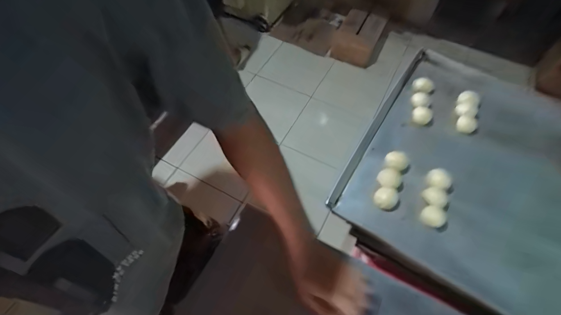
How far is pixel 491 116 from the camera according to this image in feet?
2.034

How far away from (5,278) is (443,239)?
1.833ft

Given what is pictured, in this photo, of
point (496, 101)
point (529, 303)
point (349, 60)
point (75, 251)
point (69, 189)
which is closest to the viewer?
point (69, 189)

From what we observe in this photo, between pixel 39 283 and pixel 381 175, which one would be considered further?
pixel 381 175

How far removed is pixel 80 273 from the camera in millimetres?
253

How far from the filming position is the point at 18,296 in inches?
8.23

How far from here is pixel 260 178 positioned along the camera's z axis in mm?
422

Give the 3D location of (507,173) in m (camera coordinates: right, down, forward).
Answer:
(0.422, 0.030, 0.544)

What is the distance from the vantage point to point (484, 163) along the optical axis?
0.550m

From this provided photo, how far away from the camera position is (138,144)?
289 millimetres

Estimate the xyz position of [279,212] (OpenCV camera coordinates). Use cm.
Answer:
(-0.1, 8.2, 43.6)

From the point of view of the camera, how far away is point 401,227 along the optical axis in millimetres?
512

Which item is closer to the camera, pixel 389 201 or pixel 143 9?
pixel 143 9

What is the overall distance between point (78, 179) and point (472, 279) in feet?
1.865

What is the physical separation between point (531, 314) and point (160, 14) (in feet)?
2.085

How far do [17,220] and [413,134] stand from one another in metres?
0.596

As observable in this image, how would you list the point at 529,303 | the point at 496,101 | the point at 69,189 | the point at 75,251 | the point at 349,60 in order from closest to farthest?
the point at 69,189 < the point at 75,251 < the point at 529,303 < the point at 496,101 < the point at 349,60

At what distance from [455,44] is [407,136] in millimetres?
2222

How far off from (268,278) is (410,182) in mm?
319

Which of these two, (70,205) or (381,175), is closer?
(70,205)

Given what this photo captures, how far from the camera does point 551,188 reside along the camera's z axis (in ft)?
1.722

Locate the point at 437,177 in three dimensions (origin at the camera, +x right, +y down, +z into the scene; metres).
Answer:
(0.284, 0.036, 0.530)

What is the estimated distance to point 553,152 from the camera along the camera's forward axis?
607 millimetres
